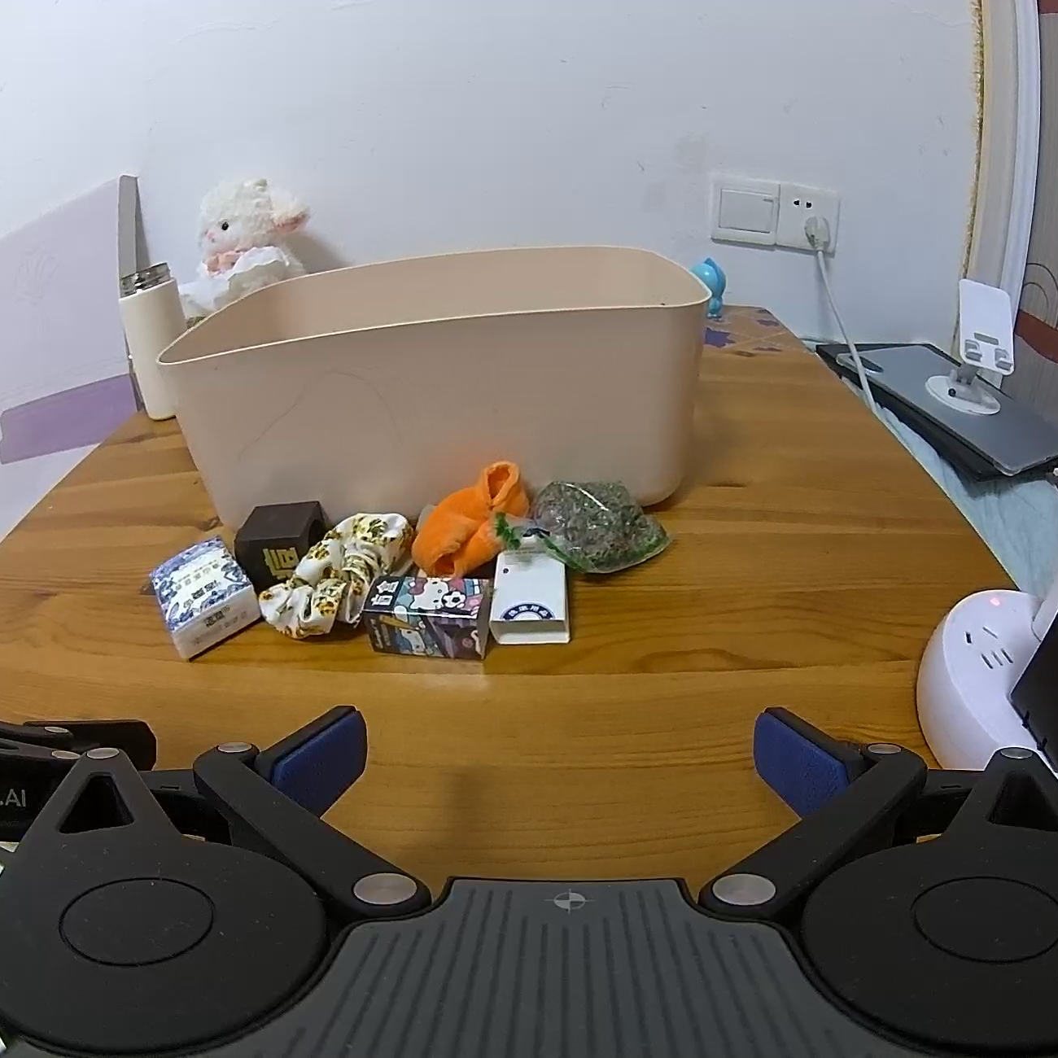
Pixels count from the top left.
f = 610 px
Query: The green packet or the white flask: which one is nearer the camera?
1. the green packet
2. the white flask
Result: 1
Query: In this image, is the cartoon box at pixel [426, 623] narrower than 1.9 cm?
1. No
2. Yes
Result: 1
Query: dist the plush lamb at pixel [247, 237] to the black box at pixel [280, 546]?
1. 52.0 cm
2. 6.4 cm
3. 12.9 cm
4. 25.9 cm
Result: 1
Query: How wide does the hand have to open to take the orange cloth?
1. 3.6 cm
2. 15.7 cm
3. 32.9 cm
4. 7.5 cm
Result: 1
Query: Which is at less depth: the laptop or the white box at pixel [530, 607]?
1. the laptop
2. the white box
Result: 2
